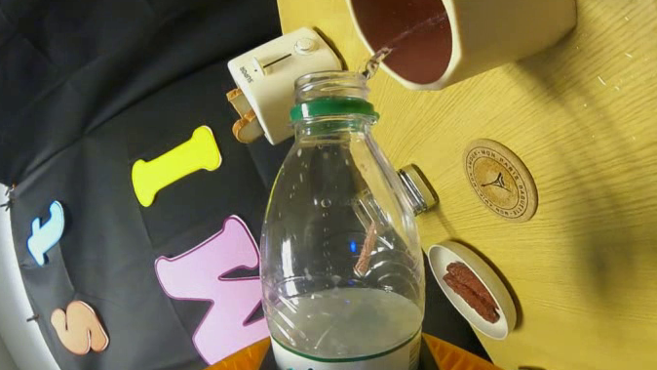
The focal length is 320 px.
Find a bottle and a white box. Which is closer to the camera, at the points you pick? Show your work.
Bottle: at (343, 275), depth ≈ 10.0 cm
White box: at (280, 80), depth ≈ 41.4 cm
Depths: 10.0 < 41.4
Closer to the camera: bottle
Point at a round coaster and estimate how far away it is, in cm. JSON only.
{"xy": [498, 180], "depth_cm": 27.6}
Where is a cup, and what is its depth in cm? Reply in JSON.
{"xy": [458, 11], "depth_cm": 7.3}
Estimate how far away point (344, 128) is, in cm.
10.6
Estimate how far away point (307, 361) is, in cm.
9.8
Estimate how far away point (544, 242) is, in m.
0.261
